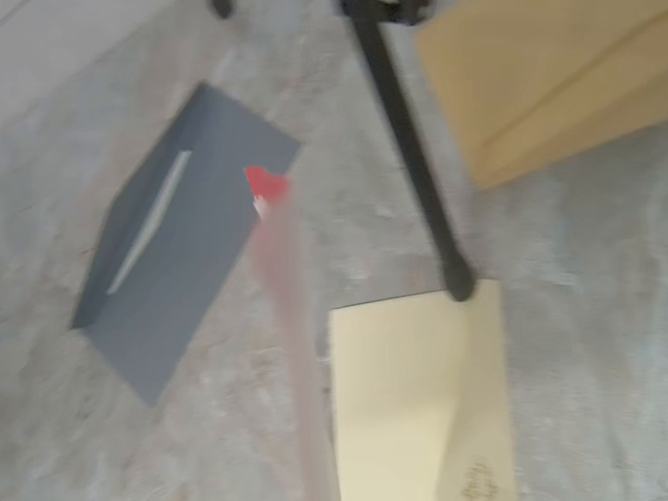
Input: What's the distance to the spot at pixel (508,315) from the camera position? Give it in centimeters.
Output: Depth: 30.1 cm.
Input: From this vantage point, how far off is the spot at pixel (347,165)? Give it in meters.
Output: Roughly 0.381 m.
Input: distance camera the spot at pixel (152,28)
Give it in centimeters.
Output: I'd estimate 51.2 cm.
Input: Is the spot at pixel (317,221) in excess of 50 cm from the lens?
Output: No
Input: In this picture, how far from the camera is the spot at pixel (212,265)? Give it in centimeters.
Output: Roughly 41.3 cm from the viewpoint.
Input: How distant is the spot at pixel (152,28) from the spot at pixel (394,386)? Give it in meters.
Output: About 0.379 m.
